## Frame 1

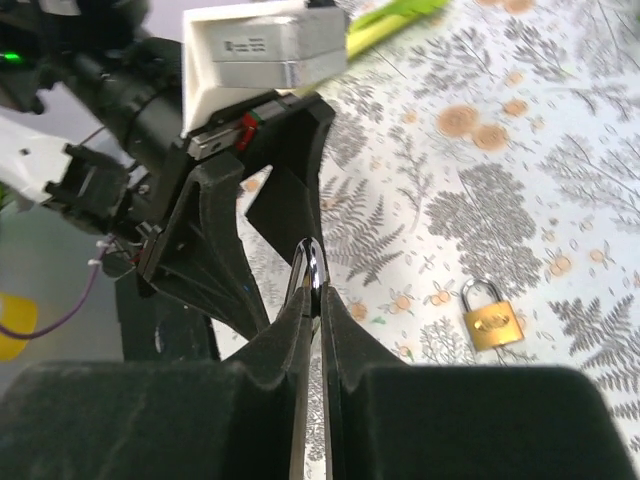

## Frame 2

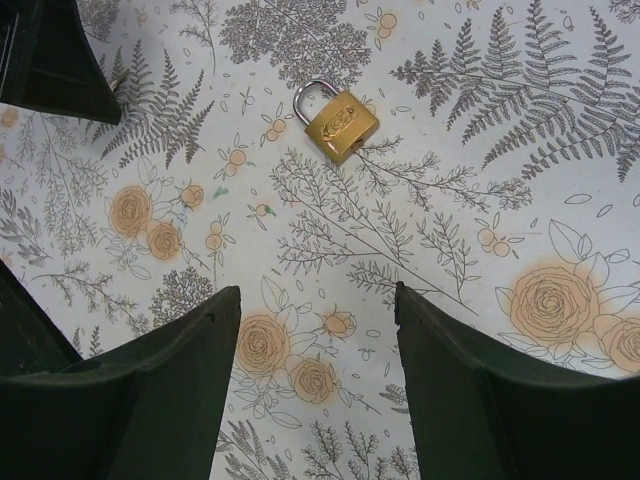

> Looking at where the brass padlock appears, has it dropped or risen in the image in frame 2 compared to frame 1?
Risen
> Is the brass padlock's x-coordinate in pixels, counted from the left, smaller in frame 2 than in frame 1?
Yes
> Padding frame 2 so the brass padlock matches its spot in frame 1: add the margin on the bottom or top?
Top
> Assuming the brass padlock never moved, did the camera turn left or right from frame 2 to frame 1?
Left
